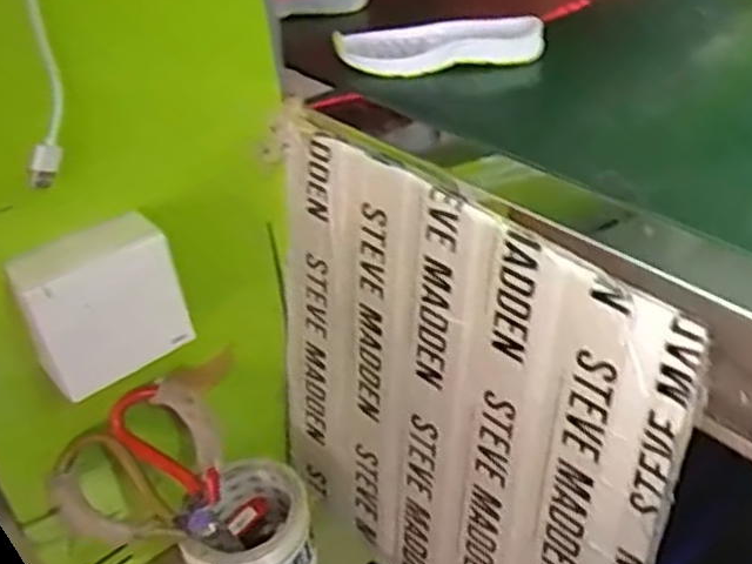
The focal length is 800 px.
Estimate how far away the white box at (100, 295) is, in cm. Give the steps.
Endpoints: (29, 336), (178, 276)
Physical span ≈ 10.2 cm
Apparent span = √((178 - 29)² + (336 - 276)²) = 161 px
Distance = focal length × physical span / apparent span = 800 × 10.2 / 161 = 50.7 cm
